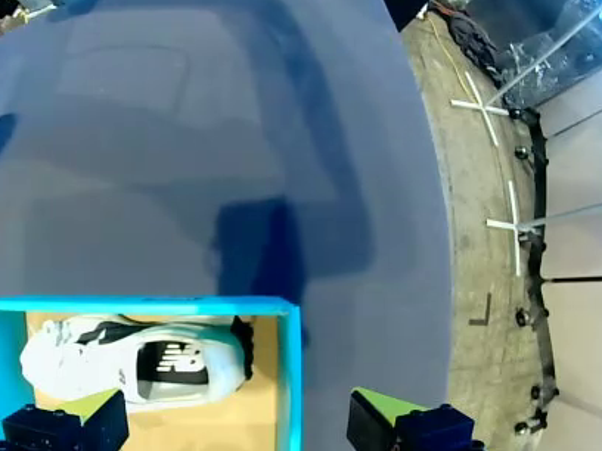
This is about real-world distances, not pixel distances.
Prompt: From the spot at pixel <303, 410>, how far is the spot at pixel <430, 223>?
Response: Roughly 0.292 m

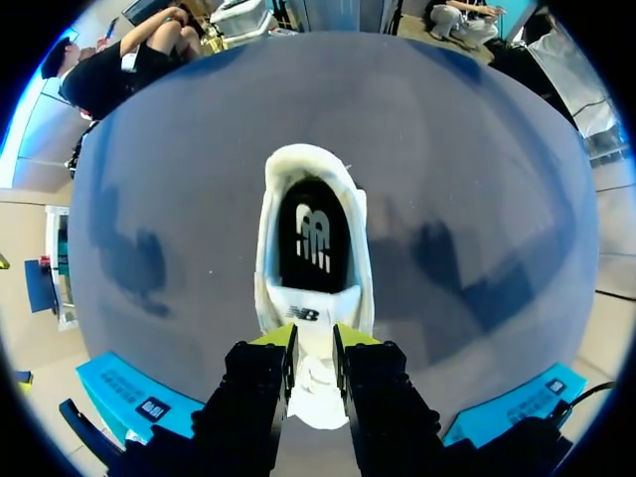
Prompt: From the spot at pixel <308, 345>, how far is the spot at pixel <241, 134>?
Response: Roughly 0.248 m

